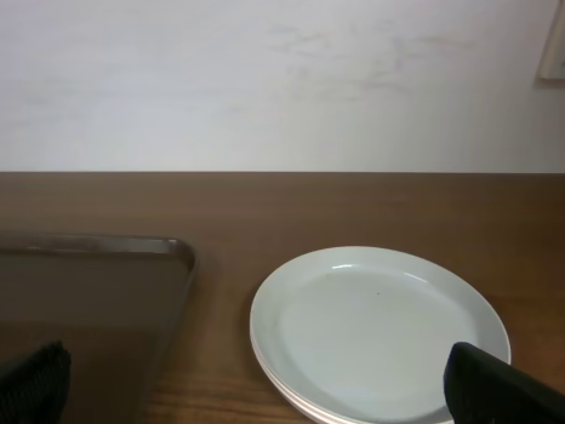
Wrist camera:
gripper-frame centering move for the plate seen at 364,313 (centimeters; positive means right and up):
9.3, -14.5
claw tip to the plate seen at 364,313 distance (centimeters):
26.5
